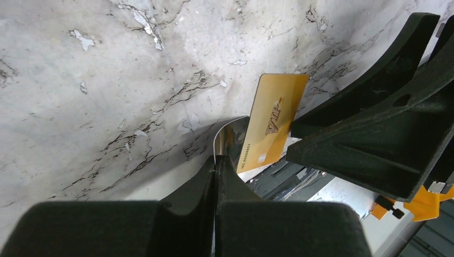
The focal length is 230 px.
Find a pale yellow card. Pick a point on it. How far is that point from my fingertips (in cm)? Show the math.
Where the fingertips would meet: at (217, 160), depth ≈ 14.9 cm
Pale yellow card: at (281, 88), depth ≈ 17.3 cm
Ahead = object depth - fingertip depth = 17.3 - 14.9 = 2.4 cm
Right of the fingertips ≈ 4.6 cm
Down from the fingertips ≈ -5.1 cm
Total distance = √(ahead² + right² + down²) = √(2.4² + 4.6² + (-5.1)²) = 7.3 cm
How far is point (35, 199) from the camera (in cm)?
10.8
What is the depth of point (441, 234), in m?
1.897
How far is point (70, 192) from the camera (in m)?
0.117
